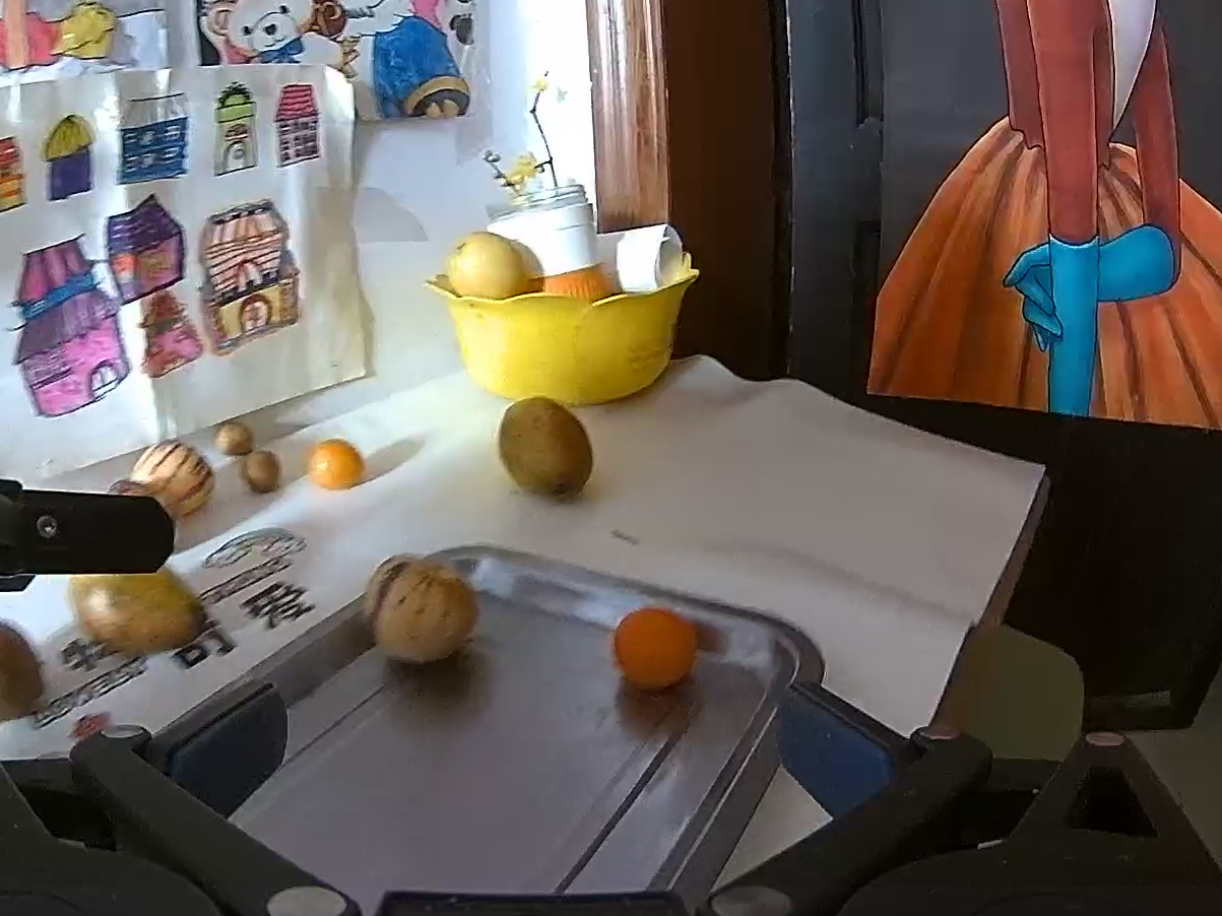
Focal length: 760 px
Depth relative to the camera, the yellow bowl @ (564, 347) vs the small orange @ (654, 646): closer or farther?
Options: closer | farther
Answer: farther
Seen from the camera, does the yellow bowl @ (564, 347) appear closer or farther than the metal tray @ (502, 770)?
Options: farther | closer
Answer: farther
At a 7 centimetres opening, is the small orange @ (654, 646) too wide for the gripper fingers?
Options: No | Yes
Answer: No
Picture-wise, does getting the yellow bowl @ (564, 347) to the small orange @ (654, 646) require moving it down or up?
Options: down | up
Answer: down
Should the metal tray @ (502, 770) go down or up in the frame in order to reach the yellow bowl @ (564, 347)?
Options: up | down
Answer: up
